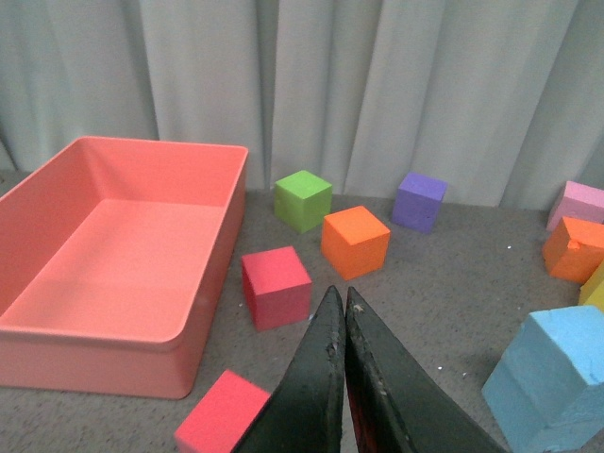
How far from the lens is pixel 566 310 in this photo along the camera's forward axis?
0.953 ft

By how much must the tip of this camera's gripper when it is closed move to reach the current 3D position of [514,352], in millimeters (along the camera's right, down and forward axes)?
(164, 80, 204)

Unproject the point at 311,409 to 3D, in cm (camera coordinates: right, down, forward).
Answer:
(0.2, 2.9, 6.1)

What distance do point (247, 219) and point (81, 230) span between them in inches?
9.17

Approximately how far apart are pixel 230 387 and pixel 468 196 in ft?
1.671

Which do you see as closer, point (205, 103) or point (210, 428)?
point (210, 428)

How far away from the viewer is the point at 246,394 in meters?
0.284

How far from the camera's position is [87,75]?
537mm

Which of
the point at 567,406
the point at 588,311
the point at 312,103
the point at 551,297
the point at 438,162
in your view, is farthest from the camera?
the point at 438,162

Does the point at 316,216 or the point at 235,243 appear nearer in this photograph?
the point at 235,243

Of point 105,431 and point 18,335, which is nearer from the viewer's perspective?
point 18,335

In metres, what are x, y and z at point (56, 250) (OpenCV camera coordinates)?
(-0.315, 0.024, 0.480)

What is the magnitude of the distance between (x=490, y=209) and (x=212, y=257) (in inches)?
19.34

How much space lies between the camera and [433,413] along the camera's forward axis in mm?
60

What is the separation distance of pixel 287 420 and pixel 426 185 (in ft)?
1.775

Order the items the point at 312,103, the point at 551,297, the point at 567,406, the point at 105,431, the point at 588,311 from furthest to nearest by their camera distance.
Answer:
the point at 312,103 > the point at 551,297 > the point at 105,431 > the point at 588,311 > the point at 567,406

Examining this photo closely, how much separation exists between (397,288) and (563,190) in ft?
1.070

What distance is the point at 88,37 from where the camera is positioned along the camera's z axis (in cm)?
51.0

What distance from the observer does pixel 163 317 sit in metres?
0.412

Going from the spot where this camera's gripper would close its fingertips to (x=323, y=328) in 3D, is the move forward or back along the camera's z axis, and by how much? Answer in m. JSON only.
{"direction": "back", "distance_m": 0.022}

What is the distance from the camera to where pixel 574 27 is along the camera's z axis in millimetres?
490

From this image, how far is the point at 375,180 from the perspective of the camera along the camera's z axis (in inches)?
24.31

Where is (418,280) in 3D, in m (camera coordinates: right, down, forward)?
(0.151, 0.062, 0.483)

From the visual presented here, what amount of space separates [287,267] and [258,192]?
261mm

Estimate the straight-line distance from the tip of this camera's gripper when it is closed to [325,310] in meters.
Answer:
0.017

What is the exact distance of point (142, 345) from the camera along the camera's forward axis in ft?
0.894

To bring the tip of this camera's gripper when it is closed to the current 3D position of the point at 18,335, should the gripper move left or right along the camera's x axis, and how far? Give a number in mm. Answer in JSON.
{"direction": "left", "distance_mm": 217}
